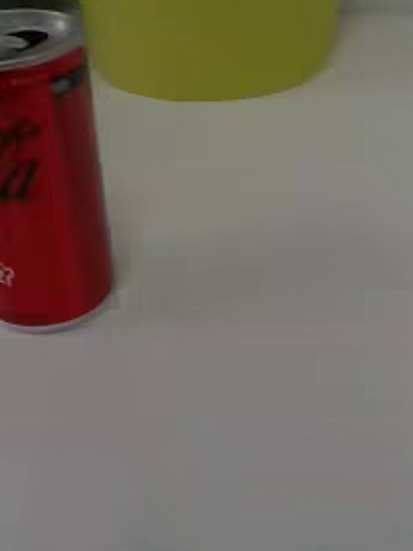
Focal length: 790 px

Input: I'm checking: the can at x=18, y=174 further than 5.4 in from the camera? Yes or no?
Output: yes
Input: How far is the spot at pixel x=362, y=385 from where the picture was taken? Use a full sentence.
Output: The depth of the spot at pixel x=362, y=385 is 10.3 in.
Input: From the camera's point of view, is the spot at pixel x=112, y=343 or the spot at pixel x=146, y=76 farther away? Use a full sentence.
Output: Comparing the spot at pixel x=146, y=76 with the spot at pixel x=112, y=343, the object at greater depth is the spot at pixel x=146, y=76.
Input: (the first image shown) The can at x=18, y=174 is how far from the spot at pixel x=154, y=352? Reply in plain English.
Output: Straight-line distance, the spot at pixel x=154, y=352 to the can at x=18, y=174: 3.1 in.
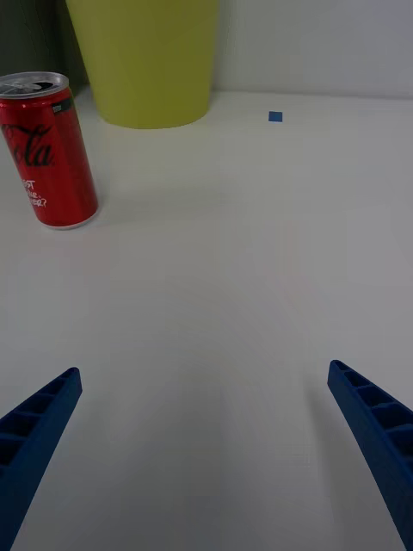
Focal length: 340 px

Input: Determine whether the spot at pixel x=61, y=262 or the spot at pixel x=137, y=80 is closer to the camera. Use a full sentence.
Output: For the spot at pixel x=61, y=262 versus the spot at pixel x=137, y=80, closer to the camera is the spot at pixel x=61, y=262.
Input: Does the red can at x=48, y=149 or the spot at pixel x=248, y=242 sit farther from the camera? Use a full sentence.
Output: Seen from the camera, of the red can at x=48, y=149 and the spot at pixel x=248, y=242 the further one is the spot at pixel x=248, y=242.
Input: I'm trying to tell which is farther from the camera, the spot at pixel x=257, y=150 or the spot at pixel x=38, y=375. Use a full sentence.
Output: Comparing how far the spot at pixel x=257, y=150 and the spot at pixel x=38, y=375 are from the camera, the farther is the spot at pixel x=257, y=150.
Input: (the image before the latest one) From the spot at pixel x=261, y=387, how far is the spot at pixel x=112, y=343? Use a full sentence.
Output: In the real scene, the spot at pixel x=261, y=387 and the spot at pixel x=112, y=343 are separated by 2.3 in, point to point.
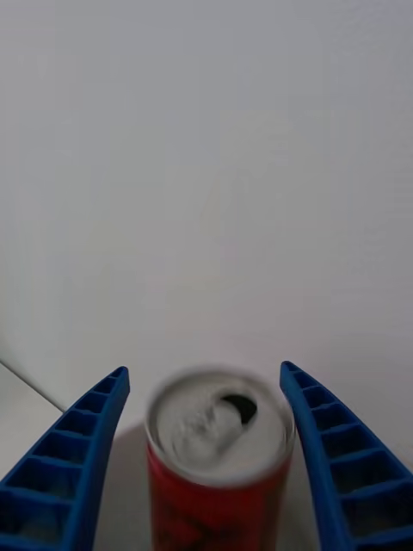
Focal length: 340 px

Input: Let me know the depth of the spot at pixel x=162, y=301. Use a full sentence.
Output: The camera is separated from the spot at pixel x=162, y=301 by 10.9 in.
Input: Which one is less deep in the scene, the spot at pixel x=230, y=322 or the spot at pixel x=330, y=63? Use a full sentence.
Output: Checking the spot at pixel x=230, y=322 against the spot at pixel x=330, y=63, the one with less depth is the spot at pixel x=330, y=63.
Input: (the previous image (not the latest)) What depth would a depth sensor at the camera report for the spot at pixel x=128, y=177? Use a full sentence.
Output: The camera depth at the spot at pixel x=128, y=177 is 13.4 in.
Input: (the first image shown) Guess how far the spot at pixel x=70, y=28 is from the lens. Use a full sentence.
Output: From the lens, the spot at pixel x=70, y=28 is about 10.0 in away.
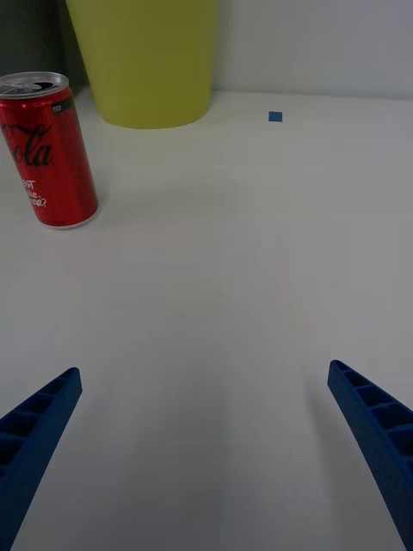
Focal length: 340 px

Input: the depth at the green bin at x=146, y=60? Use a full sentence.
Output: Measured from the camera, the green bin at x=146, y=60 is 14.7 in away.
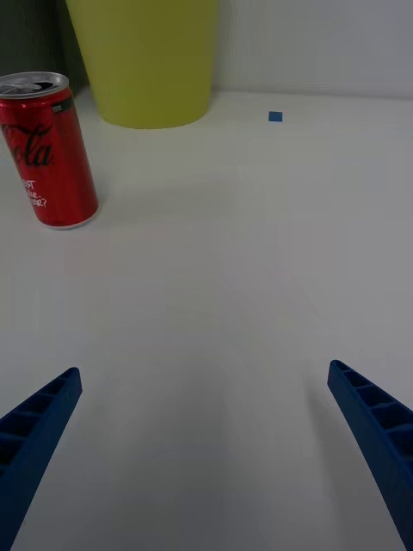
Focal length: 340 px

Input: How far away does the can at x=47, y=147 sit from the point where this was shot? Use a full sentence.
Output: The estimated depth of the can at x=47, y=147 from the camera is 9.0 in.
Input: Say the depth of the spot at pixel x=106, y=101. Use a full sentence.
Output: Along the camera's viewing axis, the spot at pixel x=106, y=101 is 16.7 in out.
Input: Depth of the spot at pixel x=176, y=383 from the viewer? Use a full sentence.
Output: The spot at pixel x=176, y=383 is at a depth of 7.2 in.
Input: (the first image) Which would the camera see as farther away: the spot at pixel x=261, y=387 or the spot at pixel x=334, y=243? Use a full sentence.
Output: Between the spot at pixel x=261, y=387 and the spot at pixel x=334, y=243, the more distant from the lens is the spot at pixel x=334, y=243.
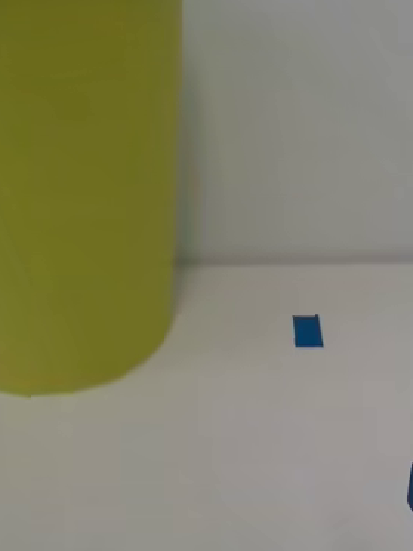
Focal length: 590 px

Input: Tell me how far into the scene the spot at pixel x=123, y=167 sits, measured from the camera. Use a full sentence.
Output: Seen from the camera, the spot at pixel x=123, y=167 lies at a depth of 11.8 in.
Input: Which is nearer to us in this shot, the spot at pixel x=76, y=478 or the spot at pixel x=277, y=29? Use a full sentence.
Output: Of the spot at pixel x=277, y=29 and the spot at pixel x=76, y=478, the one nearer the lens is the spot at pixel x=76, y=478.
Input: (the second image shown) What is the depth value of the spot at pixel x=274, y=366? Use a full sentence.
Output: The camera is separated from the spot at pixel x=274, y=366 by 7.5 in.
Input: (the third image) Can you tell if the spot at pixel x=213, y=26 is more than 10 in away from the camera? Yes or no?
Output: no
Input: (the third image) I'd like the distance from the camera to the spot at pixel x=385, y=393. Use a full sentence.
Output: The spot at pixel x=385, y=393 sits 7.6 in from the camera.
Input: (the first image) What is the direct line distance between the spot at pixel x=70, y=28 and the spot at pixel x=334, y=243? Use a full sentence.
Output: Between the spot at pixel x=70, y=28 and the spot at pixel x=334, y=243, the distance is 5.7 in.
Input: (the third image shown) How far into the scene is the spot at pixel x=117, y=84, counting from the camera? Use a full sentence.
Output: The spot at pixel x=117, y=84 lies at roughly 8.5 in from the camera.
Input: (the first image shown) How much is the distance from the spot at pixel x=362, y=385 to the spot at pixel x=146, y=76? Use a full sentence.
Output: Taking depth into account, the spot at pixel x=362, y=385 and the spot at pixel x=146, y=76 are 10.5 in apart.
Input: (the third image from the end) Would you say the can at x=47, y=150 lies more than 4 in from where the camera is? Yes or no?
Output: yes
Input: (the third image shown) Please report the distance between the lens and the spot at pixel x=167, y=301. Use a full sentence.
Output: The spot at pixel x=167, y=301 lies at roughly 10.7 in from the camera.
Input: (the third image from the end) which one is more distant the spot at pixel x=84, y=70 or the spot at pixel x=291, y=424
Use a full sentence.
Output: Of the spot at pixel x=84, y=70 and the spot at pixel x=291, y=424, the more remote from the camera is the spot at pixel x=84, y=70.
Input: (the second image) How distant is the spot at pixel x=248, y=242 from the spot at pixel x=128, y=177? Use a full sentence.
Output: In the real scene, the spot at pixel x=128, y=177 and the spot at pixel x=248, y=242 are separated by 5.9 in, point to point.
